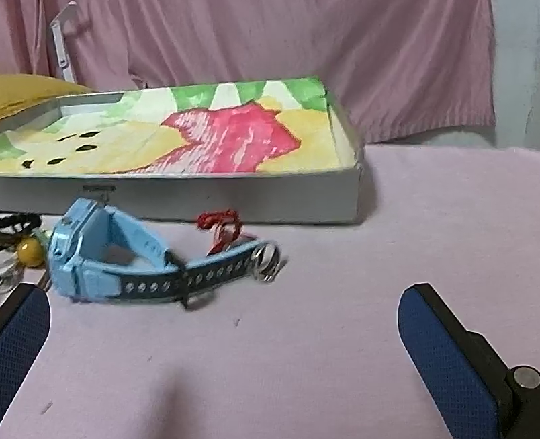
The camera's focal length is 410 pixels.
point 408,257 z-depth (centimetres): 23.1
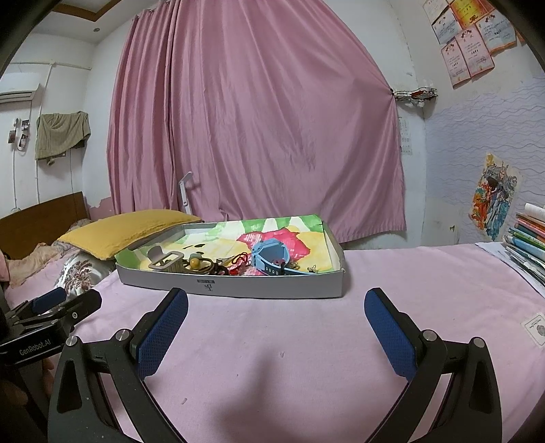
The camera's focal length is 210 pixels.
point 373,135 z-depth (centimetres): 116.5
